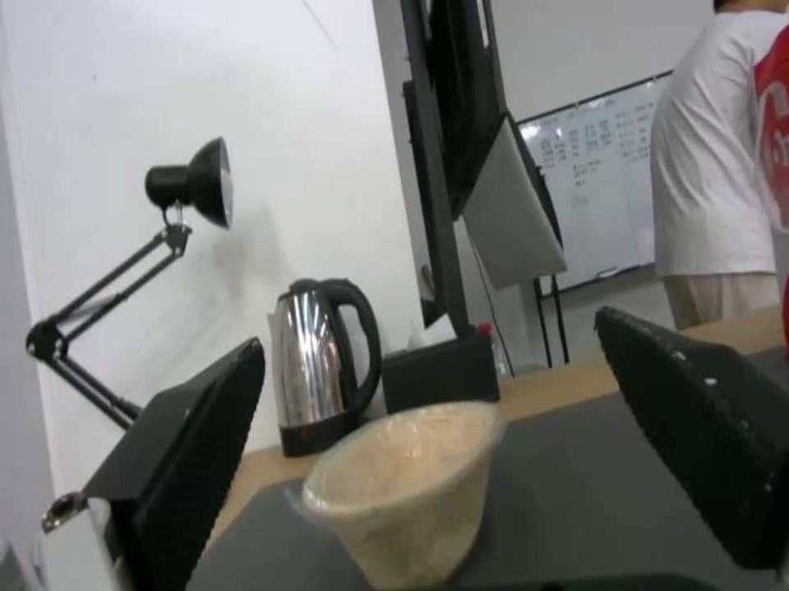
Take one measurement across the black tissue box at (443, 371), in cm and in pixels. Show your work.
Physical size ≈ 20.7 cm
Edges: (382, 379), (494, 365)
Apparent size = sqrt((494 - 382)^2 + (379 - 365)^2) = 113 px
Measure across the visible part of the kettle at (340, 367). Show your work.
Physical size ≈ 20.1 cm
Edges: (273, 369), (380, 366)
Apparent size = sqrt((380 - 273)^2 + (369 - 366)^2) = 107 px
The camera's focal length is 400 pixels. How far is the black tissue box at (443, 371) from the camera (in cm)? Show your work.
Depth = focal length * physical size / apparent size = 400 * 20.7 / 113 = 73.3 cm
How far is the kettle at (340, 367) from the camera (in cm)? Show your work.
Depth = focal length * physical size / apparent size = 400 * 20.1 / 107 = 75.1 cm
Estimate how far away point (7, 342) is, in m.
0.813
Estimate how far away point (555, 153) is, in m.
2.620
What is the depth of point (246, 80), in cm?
87.4
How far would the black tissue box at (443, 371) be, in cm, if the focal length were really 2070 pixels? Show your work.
Depth = focal length * physical size / apparent size = 2070 * 20.7 / 113 = 379.2 cm
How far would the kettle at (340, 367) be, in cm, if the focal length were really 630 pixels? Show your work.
Depth = focal length * physical size / apparent size = 630 * 20.1 / 107 = 118.3 cm
